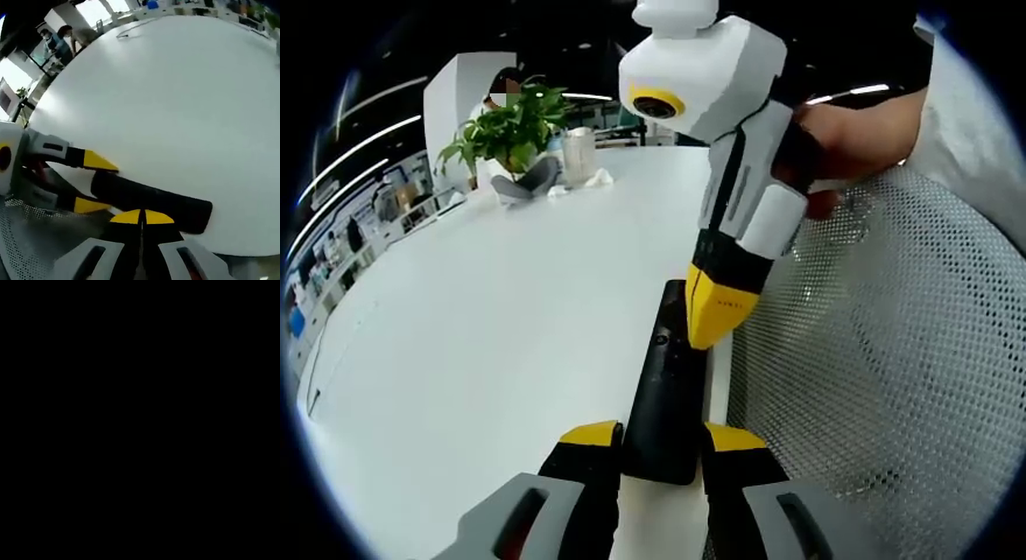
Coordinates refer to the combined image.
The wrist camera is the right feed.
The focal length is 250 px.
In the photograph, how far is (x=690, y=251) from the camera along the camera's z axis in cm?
27.4

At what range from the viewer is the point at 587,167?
0.503 meters

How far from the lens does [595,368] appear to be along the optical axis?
0.158m

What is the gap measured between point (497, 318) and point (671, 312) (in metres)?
0.163

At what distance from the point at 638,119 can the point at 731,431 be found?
179.7 cm

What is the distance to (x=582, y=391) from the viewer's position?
5.65 inches

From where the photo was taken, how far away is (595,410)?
13.4 cm

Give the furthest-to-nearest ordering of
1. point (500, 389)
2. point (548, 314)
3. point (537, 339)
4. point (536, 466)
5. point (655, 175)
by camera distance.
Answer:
point (655, 175)
point (548, 314)
point (537, 339)
point (500, 389)
point (536, 466)

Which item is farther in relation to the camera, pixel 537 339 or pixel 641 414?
pixel 537 339

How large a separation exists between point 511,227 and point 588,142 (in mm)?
283

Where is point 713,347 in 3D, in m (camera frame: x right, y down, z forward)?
(0.034, 0.034, 0.172)

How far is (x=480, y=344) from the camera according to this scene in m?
0.166

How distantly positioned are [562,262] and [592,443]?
0.223 meters

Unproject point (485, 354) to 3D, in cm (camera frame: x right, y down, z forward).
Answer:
(-14.9, 4.5, 16.0)

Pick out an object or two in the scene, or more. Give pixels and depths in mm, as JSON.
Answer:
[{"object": "pale jar", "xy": [578, 154], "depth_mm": 477}, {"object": "black remote control", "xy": [669, 390], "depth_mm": 129}, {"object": "white table", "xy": [490, 316], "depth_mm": 194}, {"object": "potted green plant", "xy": [509, 128], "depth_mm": 378}]

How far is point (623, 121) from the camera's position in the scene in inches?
52.67

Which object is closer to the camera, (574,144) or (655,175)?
(574,144)

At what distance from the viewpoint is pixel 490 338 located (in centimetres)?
17.2
